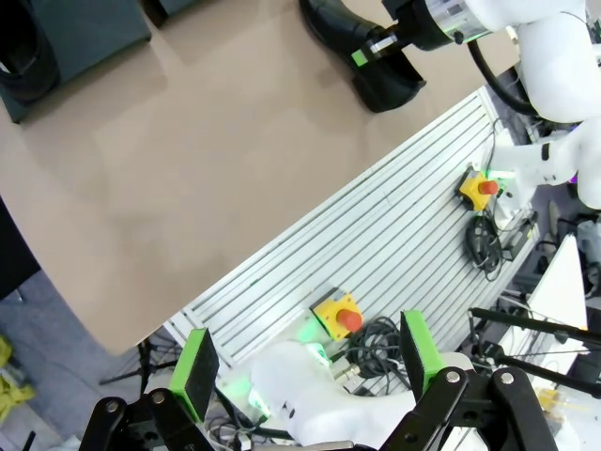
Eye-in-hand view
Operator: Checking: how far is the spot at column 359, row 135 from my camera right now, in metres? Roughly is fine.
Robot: 0.55 m
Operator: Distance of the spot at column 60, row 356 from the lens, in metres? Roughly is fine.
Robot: 1.09 m
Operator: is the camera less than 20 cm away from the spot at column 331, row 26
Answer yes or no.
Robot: No
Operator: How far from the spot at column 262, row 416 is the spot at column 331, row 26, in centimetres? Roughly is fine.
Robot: 72 cm
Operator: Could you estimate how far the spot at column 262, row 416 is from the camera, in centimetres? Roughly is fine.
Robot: 62 cm
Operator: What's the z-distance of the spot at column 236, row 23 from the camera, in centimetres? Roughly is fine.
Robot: 46 cm
